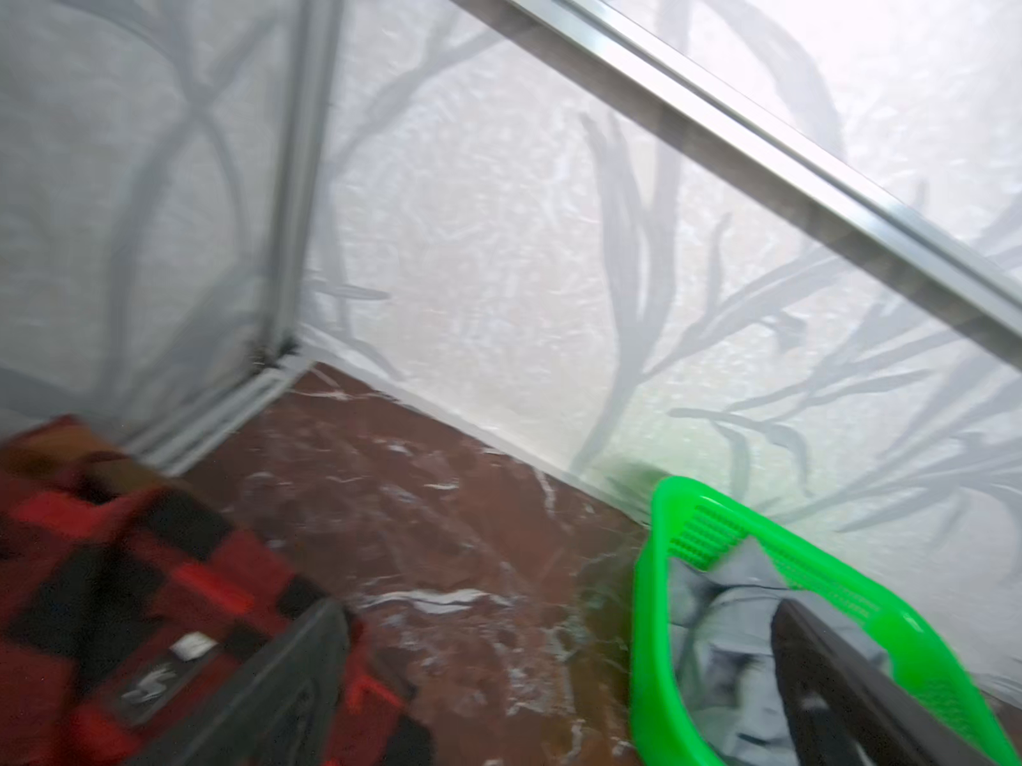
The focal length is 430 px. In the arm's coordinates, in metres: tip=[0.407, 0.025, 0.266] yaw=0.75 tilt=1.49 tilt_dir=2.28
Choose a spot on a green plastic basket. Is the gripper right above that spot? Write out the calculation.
Green plastic basket: at (699, 522)
Spot straight below the gripper: below the picture
Gap right in the picture ≈ 0.267 m
Gap up in the picture ≈ 0.276 m
Picture right, in the arm's axes = (cos(yaw), sin(yaw)) = (cos(0.75), sin(0.75)) = (0.732, 0.682)
Picture up, in the arm's axes = (-sin(yaw), cos(yaw)) = (-0.682, 0.732)
Move = gap right × picture right + gap up × picture up = 0.267 × (0.732, 0.682) + 0.276 × (-0.682, 0.732) = (0.007, 0.384) m
Goal = tip + move = (0.407, 0.025) + (0.007, 0.384) = (0.414, 0.409) m
Distance to move = √(0.007² + 0.384²) = 0.384 m
Lined up (within 0.02 m)? 0.384 ≥ 0.02, so no
